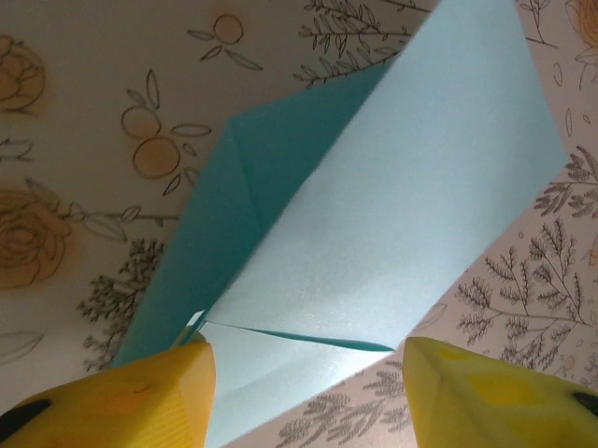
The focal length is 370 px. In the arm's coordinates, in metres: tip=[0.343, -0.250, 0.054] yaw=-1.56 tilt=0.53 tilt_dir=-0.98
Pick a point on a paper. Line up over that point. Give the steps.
Paper: at (392, 196)
Where the gripper would land: (270, 317)
Offset right in the picture ≈ 0.045 m
Offset up in the picture ≈ 0.038 m
Picture right, in the arm's axes = (cos(yaw), sin(yaw)) = (cos(-1.56), sin(-1.56)) = (0.011, -1.000)
Picture up, in the arm's axes = (-sin(yaw), cos(yaw)) = (1.000, 0.011)
Move = offset right × picture right + offset up × picture up = 0.045 × (0.011, -1.000) + 0.038 × (1.000, 0.011) = (0.038, -0.045) m
New position = tip + move = (0.343, -0.250) + (0.038, -0.045) = (0.381, -0.295) m
Distance to move = √(0.038² + (-0.045)²) = 0.059 m
Already lined up (within 0.02 m)? 0.059 ≥ 0.02, so no
